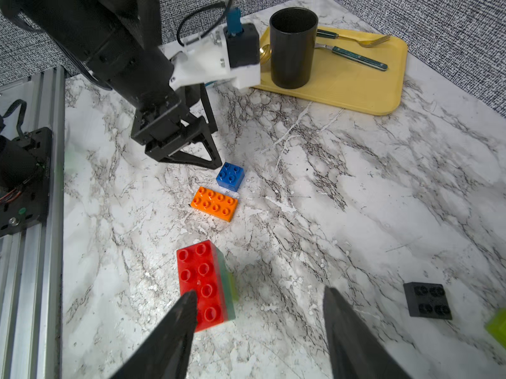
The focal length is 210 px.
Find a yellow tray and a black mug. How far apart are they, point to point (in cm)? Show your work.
Yellow tray: at (346, 84), depth ≈ 41.8 cm
Black mug: at (294, 22), depth ≈ 38.6 cm
Offset in the image plane ≈ 14.2 cm
Depth offset = 41.8 - 38.6 = 3.2 cm
Total distance = √(offset in the image plane² + depth offset²) = √(14.2² + 3.2²) = 14.6 cm
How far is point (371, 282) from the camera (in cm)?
25.6
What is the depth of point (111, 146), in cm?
39.3
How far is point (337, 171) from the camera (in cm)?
33.2
